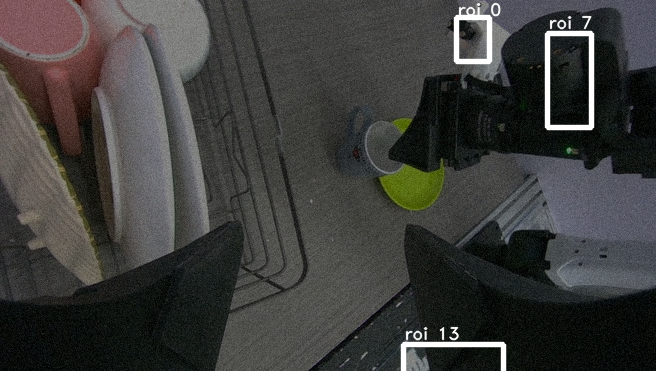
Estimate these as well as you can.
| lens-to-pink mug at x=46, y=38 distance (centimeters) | 22.2 |
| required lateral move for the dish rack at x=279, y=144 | left |
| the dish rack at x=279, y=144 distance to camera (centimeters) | 43.8 |
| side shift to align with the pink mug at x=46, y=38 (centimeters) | left by 18.5 |
